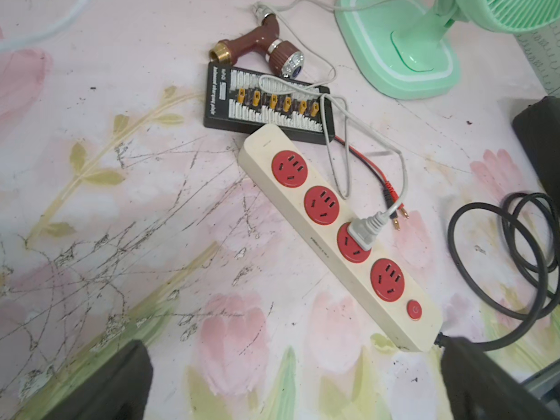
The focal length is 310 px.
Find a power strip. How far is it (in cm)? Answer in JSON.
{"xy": [384, 288], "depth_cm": 28.5}
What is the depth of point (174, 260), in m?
0.26
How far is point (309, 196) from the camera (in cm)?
29.3
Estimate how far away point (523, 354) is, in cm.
35.1
